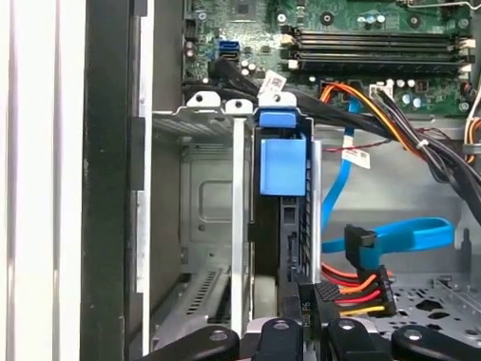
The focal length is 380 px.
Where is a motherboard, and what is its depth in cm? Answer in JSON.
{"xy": [298, 1], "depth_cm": 31.7}
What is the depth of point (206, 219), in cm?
32.7
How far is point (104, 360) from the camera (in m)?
0.156
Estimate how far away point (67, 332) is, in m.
0.328
